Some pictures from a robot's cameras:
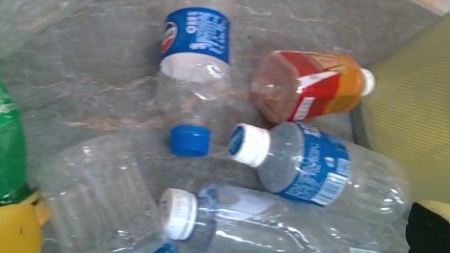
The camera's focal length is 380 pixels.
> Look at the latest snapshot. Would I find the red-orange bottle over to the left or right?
right
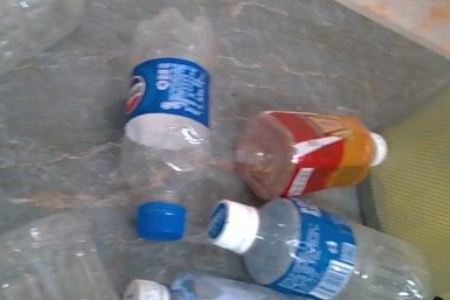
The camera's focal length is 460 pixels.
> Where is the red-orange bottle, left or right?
right
